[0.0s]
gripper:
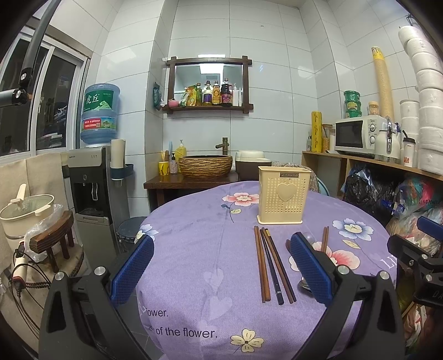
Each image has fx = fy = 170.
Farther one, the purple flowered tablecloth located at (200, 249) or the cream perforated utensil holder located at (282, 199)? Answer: the cream perforated utensil holder
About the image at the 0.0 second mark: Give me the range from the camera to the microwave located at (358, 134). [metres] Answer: 0.806 m
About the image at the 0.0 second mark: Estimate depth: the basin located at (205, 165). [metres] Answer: 1.042 m
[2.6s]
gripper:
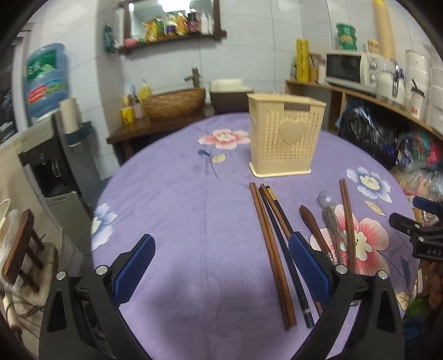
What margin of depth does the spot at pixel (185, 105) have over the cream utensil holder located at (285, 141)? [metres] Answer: 0.502 m
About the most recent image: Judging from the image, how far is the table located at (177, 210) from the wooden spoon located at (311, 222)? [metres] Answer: 0.209 m
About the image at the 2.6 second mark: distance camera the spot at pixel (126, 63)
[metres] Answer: 0.852 m
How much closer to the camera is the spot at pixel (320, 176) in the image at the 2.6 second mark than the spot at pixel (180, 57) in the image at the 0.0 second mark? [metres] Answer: 0.908 m
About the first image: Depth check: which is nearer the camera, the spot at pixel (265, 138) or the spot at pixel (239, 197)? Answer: the spot at pixel (239, 197)
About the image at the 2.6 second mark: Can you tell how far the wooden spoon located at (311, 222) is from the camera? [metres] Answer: 0.219 m
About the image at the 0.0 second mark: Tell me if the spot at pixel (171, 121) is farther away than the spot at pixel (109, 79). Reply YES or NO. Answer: YES
